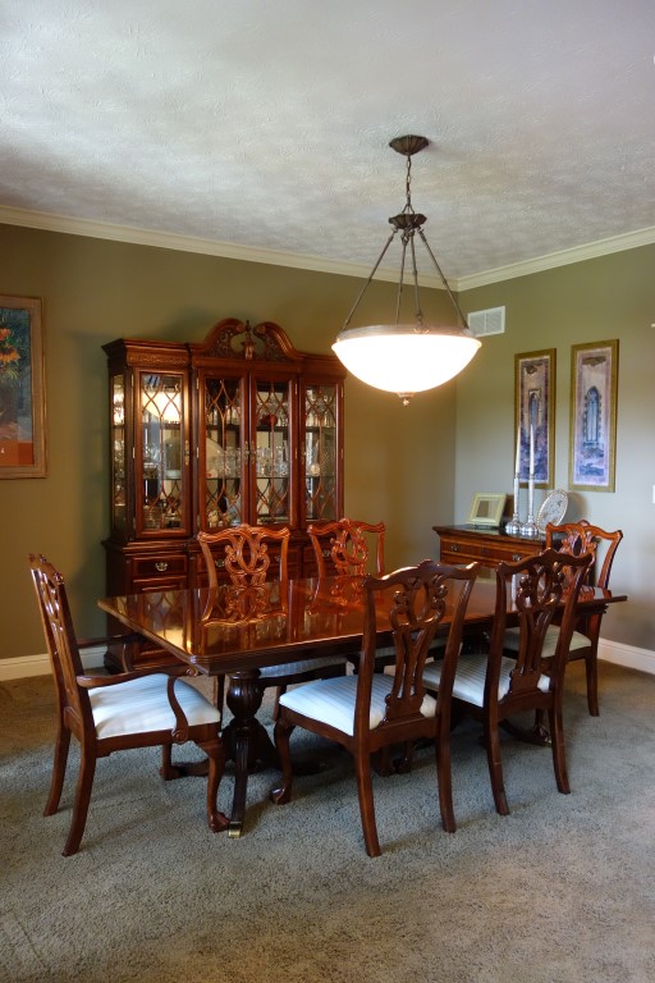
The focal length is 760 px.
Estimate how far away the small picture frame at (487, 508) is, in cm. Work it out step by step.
Opposite edges: (470, 510), (504, 510)
True size ≈ 25.3 cm
Size in pixels = 504 - 470 = 34 px
Distance = focal length × true size / size in pixels = 760 × 25.3 / 34 = 565.5 cm
